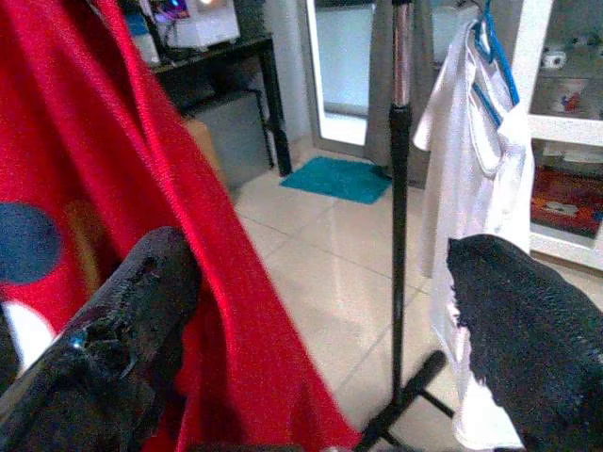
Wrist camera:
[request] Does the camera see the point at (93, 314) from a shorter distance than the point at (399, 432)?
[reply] Yes
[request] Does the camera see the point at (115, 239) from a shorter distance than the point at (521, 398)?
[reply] No
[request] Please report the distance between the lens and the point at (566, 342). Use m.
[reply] About 0.060 metres
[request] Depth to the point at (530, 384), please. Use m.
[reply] About 0.066 metres
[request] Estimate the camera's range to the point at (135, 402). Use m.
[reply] About 0.065 metres
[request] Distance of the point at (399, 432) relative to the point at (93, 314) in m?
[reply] About 0.945 metres
